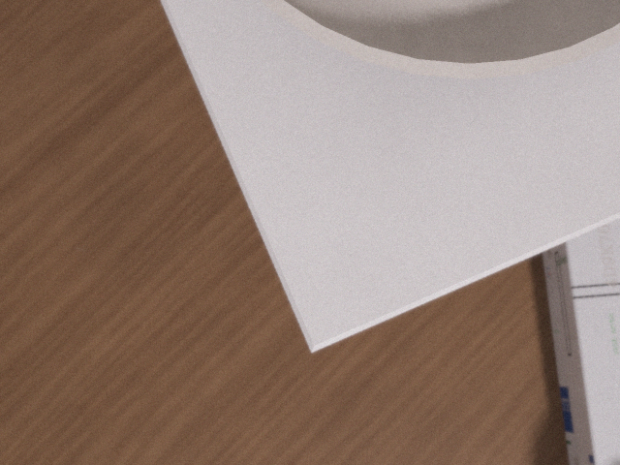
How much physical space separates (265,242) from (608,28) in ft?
0.258

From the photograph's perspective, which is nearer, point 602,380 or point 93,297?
point 602,380

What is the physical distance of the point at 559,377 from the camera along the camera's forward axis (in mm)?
404

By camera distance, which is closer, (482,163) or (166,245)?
(482,163)

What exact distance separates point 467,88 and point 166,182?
0.269 meters

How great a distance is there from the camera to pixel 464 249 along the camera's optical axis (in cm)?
17.0

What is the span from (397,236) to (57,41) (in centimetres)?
32.2

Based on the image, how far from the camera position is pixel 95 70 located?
0.431 meters

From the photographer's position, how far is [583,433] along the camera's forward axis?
1.230 feet

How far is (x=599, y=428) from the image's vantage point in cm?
36.5

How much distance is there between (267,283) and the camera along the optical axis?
1.356 feet

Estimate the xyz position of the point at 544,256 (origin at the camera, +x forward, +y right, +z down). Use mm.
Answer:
(412, 119, 12)

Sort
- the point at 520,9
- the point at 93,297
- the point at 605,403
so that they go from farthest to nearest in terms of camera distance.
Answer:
the point at 93,297, the point at 605,403, the point at 520,9

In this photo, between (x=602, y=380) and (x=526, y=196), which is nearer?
(x=526, y=196)

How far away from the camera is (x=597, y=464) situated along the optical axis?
0.362 metres

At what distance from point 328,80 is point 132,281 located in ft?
0.860

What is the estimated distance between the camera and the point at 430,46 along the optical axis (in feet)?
0.533

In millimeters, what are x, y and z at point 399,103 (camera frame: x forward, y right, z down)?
(175, 19, -28)

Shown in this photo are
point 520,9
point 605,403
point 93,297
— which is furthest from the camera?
point 93,297

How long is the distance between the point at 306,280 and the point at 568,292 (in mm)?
245

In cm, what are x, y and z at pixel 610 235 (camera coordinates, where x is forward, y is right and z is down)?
(37.9, 14.0, 0.2)

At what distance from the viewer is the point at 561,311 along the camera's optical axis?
393mm

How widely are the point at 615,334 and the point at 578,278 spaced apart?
3.0cm
